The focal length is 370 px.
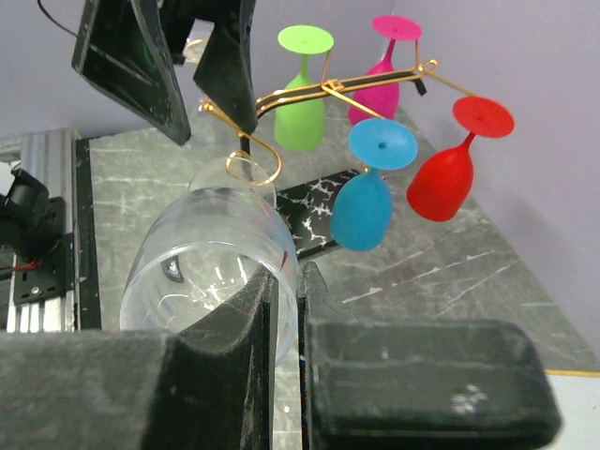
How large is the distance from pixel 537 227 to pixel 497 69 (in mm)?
274

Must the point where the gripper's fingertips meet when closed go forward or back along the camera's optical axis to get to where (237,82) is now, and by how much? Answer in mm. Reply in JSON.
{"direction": "forward", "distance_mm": 153}

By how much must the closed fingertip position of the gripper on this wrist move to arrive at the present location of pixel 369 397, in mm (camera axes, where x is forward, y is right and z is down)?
(-110, 10, 2)

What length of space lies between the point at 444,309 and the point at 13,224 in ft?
2.136

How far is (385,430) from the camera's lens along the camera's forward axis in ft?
0.114

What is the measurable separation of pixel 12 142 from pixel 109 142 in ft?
0.609

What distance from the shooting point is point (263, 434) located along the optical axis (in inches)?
3.31

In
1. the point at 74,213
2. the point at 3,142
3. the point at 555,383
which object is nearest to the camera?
the point at 555,383

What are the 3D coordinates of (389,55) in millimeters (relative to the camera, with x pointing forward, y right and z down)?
(570, 128, -259)

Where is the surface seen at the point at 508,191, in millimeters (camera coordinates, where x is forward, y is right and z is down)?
(657, 362, -55)

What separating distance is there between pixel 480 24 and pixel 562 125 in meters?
0.226

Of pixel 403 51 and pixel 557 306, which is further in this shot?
pixel 403 51

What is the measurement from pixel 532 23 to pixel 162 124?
1.851 ft

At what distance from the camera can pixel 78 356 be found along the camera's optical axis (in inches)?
1.27

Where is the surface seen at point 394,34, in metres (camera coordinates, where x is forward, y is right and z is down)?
(0.527, 0.126, -0.271)

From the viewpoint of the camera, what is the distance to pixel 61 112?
73.7 centimetres

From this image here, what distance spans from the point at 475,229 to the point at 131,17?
654mm

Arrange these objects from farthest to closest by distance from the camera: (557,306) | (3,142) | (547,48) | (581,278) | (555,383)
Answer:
1. (3,142)
2. (557,306)
3. (581,278)
4. (547,48)
5. (555,383)

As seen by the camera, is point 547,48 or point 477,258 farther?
point 477,258

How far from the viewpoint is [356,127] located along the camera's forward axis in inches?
15.99

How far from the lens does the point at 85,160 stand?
2.395 ft

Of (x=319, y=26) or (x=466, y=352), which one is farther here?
(x=319, y=26)

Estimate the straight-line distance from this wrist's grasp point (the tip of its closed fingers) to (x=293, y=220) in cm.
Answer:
50.6

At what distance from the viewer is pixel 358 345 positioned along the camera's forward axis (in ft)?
0.139

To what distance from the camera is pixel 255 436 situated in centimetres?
8.0

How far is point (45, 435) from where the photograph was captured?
0.028m

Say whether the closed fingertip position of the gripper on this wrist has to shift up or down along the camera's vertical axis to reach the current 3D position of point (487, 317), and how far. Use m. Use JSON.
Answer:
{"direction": "down", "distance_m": 0.137}
